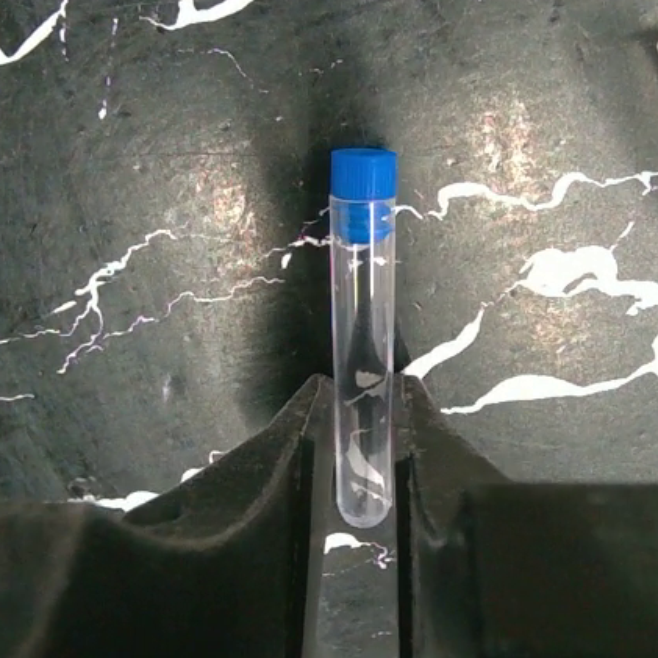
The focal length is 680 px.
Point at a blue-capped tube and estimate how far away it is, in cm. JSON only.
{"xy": [364, 180], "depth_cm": 12.8}
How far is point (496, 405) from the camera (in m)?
0.156
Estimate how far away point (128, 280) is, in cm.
14.2
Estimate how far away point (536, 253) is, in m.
0.144
